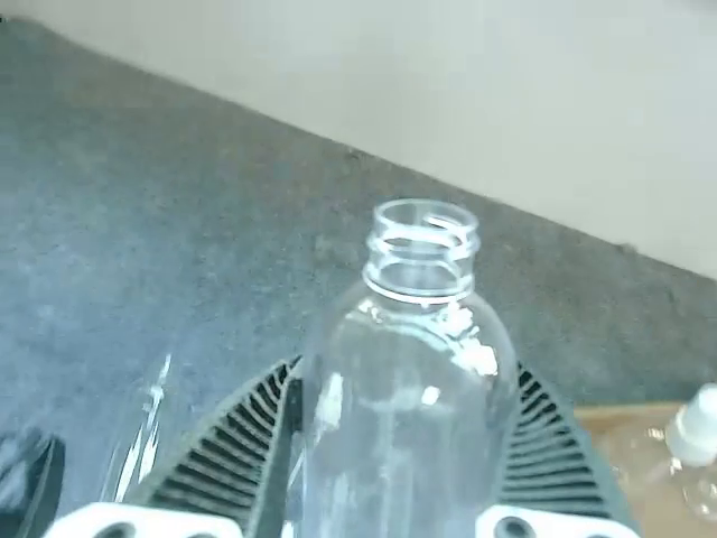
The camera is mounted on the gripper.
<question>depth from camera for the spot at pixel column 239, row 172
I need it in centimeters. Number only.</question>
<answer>47.4</answer>
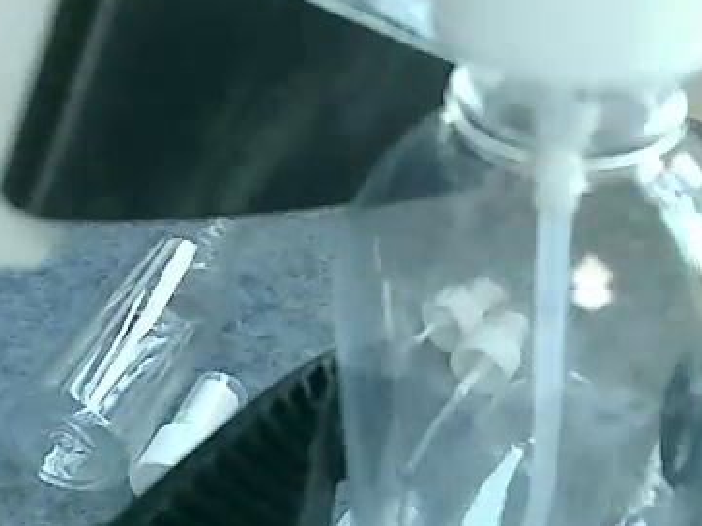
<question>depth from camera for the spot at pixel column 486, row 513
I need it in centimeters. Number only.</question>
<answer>9.6</answer>
